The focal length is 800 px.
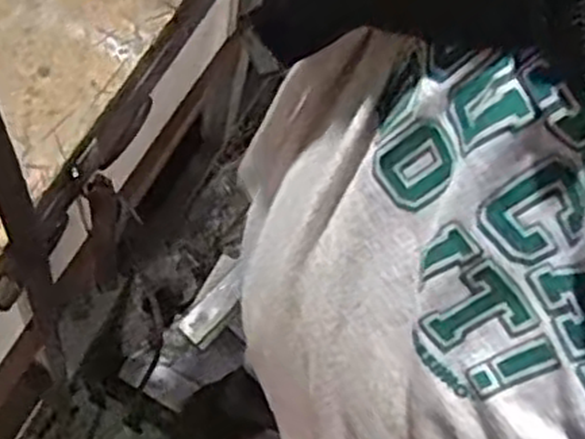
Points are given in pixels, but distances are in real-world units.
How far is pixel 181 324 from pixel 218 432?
0.637 feet

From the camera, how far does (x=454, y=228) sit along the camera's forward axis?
0.270 m

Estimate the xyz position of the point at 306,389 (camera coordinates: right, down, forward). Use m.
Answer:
(0.005, 0.078, 0.377)

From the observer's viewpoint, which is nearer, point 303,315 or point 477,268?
point 477,268

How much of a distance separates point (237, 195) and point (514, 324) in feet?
4.192

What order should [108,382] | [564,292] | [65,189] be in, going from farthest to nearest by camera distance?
[108,382] → [65,189] → [564,292]

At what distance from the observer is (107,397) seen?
54.09 inches

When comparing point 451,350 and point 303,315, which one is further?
point 303,315

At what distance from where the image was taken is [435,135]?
279 millimetres

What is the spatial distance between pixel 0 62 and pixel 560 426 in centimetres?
60.2

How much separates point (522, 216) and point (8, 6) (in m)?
0.630

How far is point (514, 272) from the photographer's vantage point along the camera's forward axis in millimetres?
271

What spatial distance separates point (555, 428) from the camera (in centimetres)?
27.9

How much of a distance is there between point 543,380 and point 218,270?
124.7cm

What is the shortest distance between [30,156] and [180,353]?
2.598 ft

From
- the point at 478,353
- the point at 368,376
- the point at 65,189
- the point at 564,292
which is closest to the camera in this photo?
the point at 564,292

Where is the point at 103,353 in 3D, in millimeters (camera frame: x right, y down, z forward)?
(-332, 236, 1398)

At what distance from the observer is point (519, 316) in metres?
0.277

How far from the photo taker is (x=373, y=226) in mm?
310

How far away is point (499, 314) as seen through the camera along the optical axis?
11.08 inches

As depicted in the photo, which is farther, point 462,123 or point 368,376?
point 368,376

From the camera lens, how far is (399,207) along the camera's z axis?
300mm

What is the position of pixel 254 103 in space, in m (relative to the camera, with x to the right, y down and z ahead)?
(-0.073, -0.222, 1.536)
